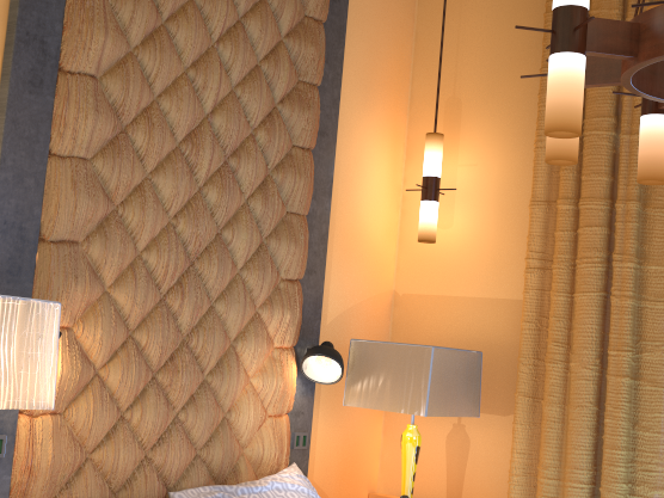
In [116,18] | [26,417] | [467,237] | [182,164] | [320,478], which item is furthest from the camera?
[467,237]

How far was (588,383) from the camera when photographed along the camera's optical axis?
4643 mm

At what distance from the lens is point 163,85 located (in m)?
3.91

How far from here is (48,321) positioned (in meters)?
2.84

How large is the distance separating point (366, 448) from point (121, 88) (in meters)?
2.39

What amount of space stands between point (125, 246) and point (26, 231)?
425 mm

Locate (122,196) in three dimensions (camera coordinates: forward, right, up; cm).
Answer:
(375, -75, 19)

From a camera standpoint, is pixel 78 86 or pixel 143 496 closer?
pixel 78 86

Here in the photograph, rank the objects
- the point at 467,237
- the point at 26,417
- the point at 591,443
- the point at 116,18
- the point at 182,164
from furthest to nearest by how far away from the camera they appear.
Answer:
the point at 467,237 > the point at 591,443 > the point at 182,164 > the point at 116,18 > the point at 26,417

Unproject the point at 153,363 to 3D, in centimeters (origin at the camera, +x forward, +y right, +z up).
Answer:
(391, -66, -43)

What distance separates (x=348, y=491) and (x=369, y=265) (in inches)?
43.3

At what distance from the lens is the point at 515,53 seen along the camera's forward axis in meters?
5.27

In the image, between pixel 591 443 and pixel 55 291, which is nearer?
pixel 55 291

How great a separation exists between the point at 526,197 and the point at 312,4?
1.38m

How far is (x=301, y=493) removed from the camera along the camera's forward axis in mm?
4324

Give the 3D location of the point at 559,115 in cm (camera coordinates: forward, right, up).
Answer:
(264, 55, 33)

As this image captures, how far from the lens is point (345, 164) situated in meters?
5.09

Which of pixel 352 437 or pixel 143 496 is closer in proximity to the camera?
pixel 143 496

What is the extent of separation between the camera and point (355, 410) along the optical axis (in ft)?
17.1

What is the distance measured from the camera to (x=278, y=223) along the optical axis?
15.0 feet

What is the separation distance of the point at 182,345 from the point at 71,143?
944mm

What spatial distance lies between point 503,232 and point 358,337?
0.86 m

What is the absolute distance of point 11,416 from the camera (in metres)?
3.39
